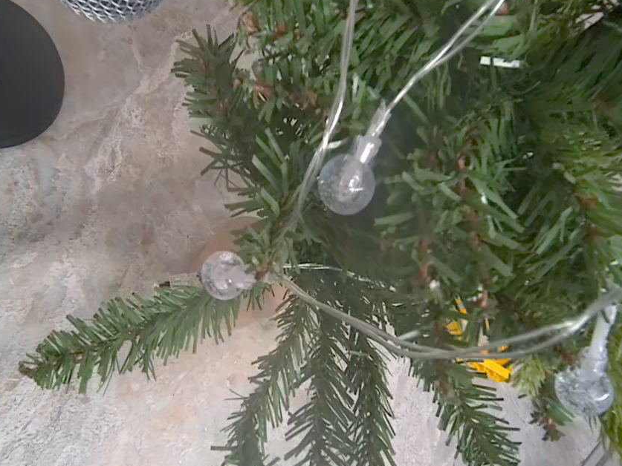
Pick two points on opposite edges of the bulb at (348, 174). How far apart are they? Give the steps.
Actual span ≈ 1.8 cm
Endpoints: (319, 171), (374, 178)
Span in pixels = sqrt((374 - 319)^2 + (178 - 171)^2) = 55 px
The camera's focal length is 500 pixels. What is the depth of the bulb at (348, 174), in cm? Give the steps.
Distance = focal length * actual span / span in pixels = 500 * 1.8 / 55 = 16.4 cm
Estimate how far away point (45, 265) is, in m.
0.339
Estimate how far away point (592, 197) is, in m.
0.155
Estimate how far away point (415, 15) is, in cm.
16.0
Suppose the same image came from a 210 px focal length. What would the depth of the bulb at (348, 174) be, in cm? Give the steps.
Distance = focal length * actual span / span in pixels = 210 * 1.8 / 55 = 6.9 cm
